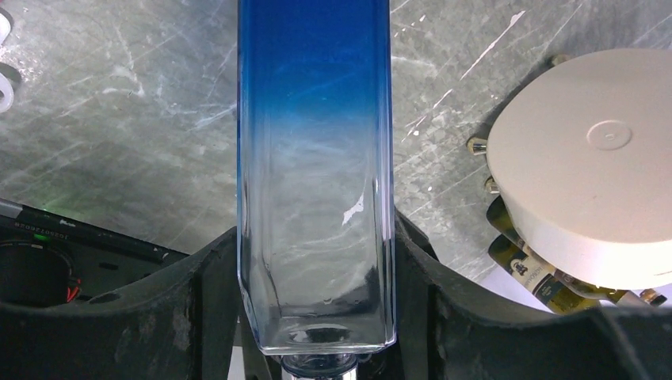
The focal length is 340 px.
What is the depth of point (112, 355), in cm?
5.8
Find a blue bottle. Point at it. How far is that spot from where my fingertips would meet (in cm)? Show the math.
Where the fingertips would meet: at (321, 232), depth ~ 14.9 cm
Blue bottle: at (315, 209), depth ~ 12.4 cm
Forward = object depth - fingertip depth = 12.4 - 14.9 = -2.5 cm
Right of the fingertips ~ -0.1 cm
Down from the fingertips ~ -1.1 cm
Distance = sqrt(forward**2 + right**2 + down**2) = sqrt((-2.5)**2 + (-0.1)**2 + (-1.1)**2) = 2.7 cm
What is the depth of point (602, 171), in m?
0.343
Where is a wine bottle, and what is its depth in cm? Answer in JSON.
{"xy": [524, 267], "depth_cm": 67.2}
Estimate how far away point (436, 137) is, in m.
0.429
